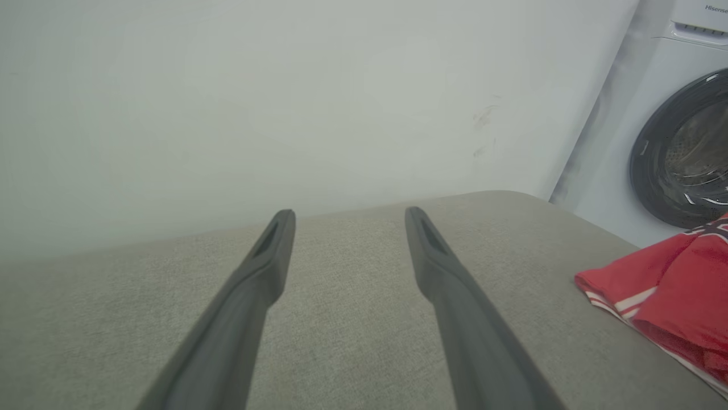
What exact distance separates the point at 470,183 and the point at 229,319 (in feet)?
2.692

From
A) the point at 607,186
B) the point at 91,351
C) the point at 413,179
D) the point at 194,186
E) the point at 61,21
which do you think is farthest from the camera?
the point at 607,186

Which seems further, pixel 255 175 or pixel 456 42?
pixel 456 42

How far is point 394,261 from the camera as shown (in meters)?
0.311

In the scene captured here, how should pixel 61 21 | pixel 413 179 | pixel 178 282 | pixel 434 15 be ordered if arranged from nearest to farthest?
1. pixel 178 282
2. pixel 61 21
3. pixel 434 15
4. pixel 413 179

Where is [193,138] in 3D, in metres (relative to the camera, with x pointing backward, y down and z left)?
(-0.431, -0.091, 0.263)

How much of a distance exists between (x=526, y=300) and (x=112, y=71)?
56.8 centimetres

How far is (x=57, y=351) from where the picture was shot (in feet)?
0.601

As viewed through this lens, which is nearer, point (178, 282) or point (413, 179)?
point (178, 282)

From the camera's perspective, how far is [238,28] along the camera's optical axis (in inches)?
15.56

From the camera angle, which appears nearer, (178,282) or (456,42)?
(178,282)

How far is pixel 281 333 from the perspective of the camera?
0.708ft

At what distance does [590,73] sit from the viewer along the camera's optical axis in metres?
0.822

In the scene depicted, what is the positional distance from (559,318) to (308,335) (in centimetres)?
23.5

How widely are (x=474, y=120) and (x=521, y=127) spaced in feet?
0.661

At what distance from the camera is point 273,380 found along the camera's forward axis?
0.184 m

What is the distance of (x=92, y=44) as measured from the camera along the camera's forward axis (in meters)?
0.331

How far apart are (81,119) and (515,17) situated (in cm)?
82.6

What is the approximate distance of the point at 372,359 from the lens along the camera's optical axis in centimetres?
20.5

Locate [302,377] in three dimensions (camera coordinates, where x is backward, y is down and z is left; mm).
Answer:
(-188, 123, 41)

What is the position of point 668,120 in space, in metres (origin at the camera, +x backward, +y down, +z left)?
(-0.757, -0.221, -0.887)

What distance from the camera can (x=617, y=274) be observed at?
0.965ft

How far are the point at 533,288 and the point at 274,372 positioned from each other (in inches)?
10.44
